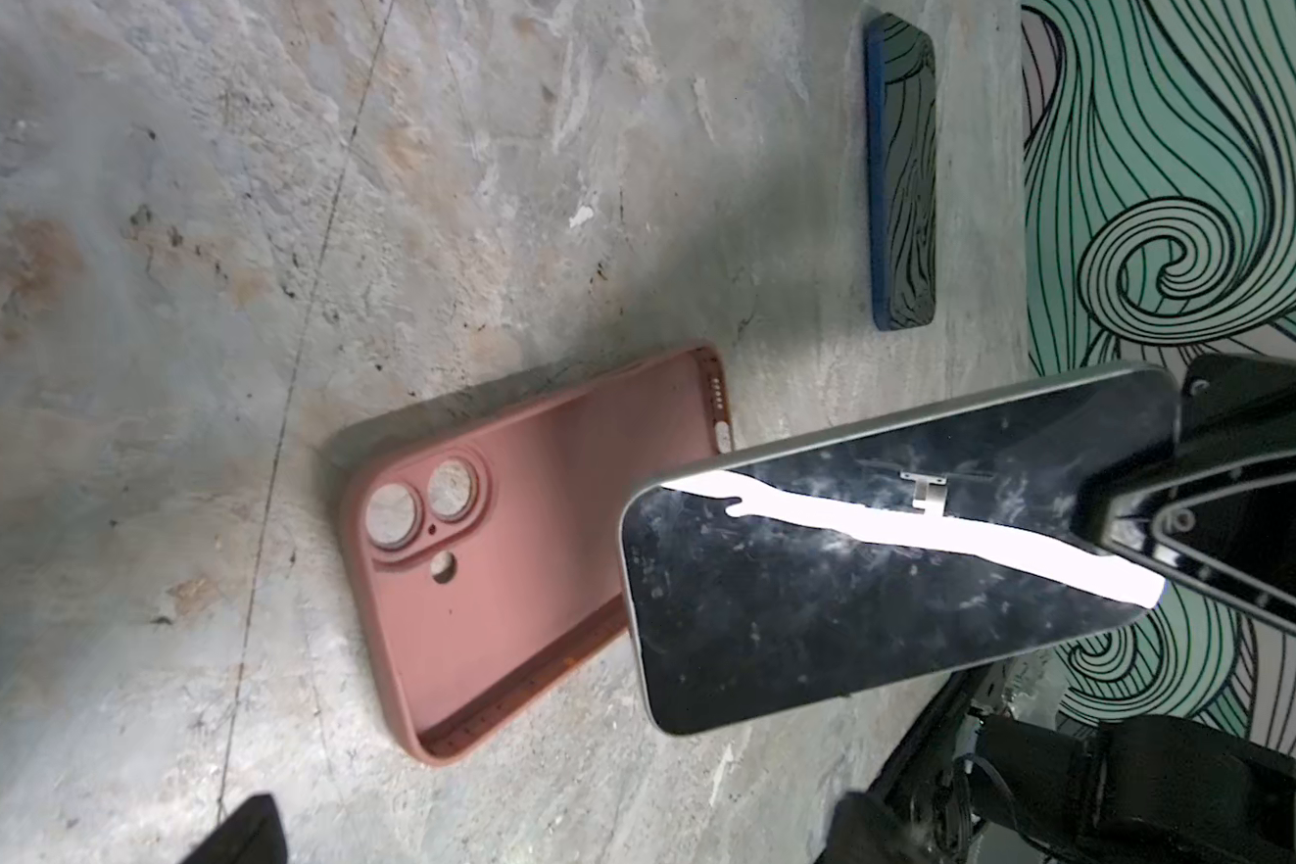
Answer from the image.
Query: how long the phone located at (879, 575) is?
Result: Roughly 126 mm.
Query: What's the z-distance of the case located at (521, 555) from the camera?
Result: Roughly 187 mm.
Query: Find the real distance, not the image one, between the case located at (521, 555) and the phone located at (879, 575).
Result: Roughly 95 mm.
